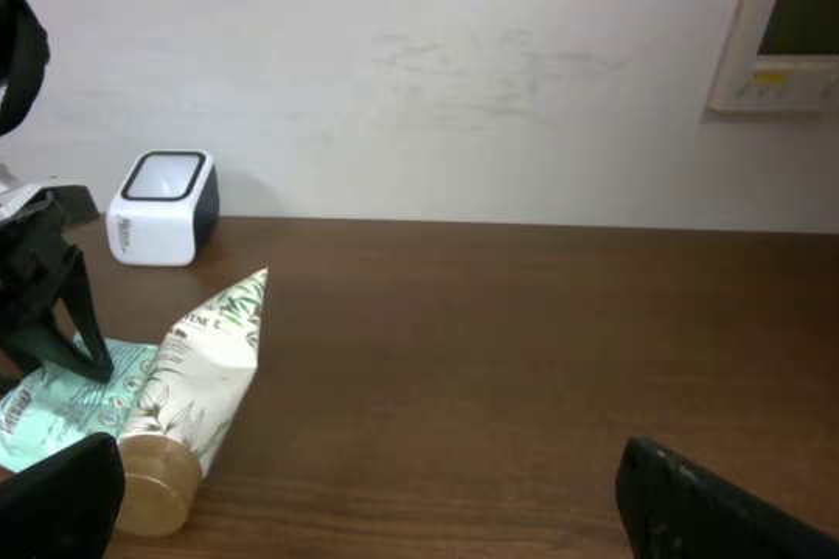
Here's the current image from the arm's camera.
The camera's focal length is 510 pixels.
the teal-and-white packet @ x=62, y=406 fingertip range: 27.7 cm
